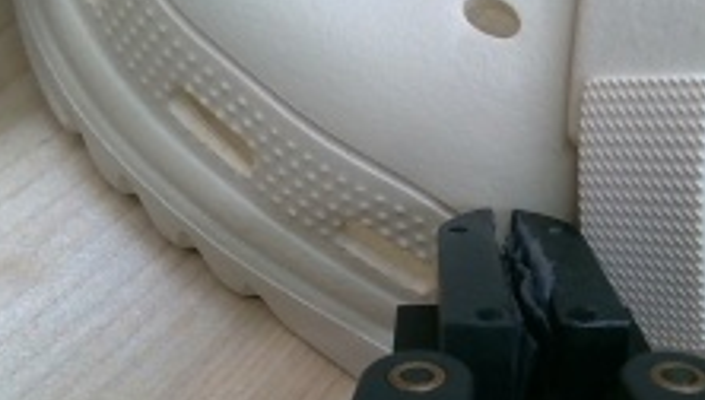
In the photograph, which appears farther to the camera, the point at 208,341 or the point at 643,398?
the point at 208,341

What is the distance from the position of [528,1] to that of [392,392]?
2.88 inches

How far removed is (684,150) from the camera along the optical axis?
3.48 inches

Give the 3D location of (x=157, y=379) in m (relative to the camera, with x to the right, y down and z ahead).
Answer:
(-0.037, 0.035, 0.135)

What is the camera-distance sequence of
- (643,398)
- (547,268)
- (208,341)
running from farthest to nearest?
(208,341) > (547,268) > (643,398)

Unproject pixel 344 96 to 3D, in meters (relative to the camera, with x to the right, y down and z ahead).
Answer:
(-0.001, -0.018, 0.124)

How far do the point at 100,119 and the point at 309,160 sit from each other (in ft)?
0.15

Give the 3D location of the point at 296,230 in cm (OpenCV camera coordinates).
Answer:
(-1.0, 0.6, 13.3)

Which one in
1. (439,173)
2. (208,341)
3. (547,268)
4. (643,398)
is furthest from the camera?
(208,341)

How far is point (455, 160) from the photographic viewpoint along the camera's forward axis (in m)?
0.12

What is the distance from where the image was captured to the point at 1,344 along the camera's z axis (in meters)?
0.13

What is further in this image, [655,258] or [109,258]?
[109,258]

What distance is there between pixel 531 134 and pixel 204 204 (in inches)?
2.50

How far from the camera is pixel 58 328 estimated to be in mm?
134

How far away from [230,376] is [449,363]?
0.08 meters

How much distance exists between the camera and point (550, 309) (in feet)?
0.26

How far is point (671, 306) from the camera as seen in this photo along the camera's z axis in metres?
0.09

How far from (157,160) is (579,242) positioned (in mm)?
82

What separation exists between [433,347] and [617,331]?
23 mm

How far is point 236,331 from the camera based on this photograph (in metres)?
0.14

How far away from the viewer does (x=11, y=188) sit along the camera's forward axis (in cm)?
14.2

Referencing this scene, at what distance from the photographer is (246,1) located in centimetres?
12.6
